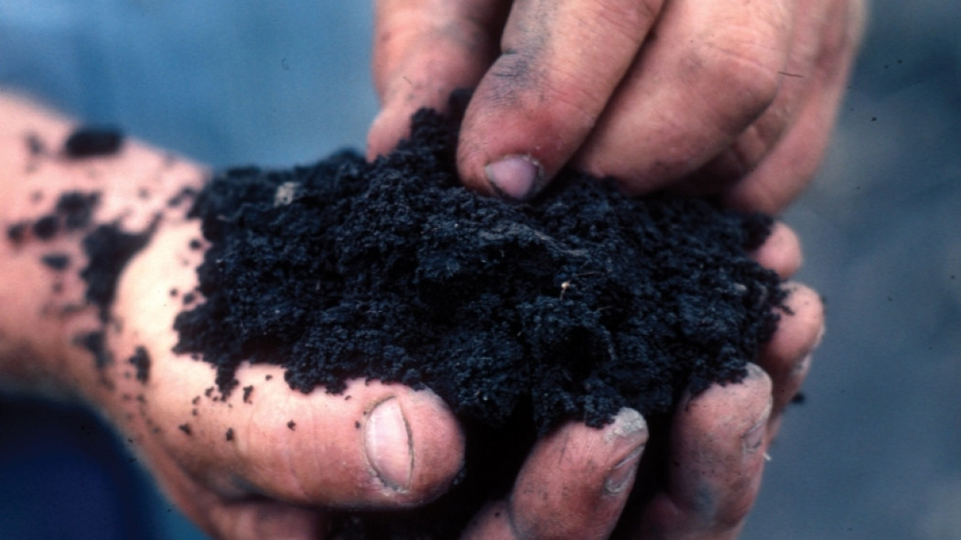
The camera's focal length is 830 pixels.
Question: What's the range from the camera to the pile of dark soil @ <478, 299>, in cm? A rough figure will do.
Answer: about 17 centimetres

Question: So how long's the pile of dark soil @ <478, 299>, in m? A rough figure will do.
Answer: about 0.12 metres

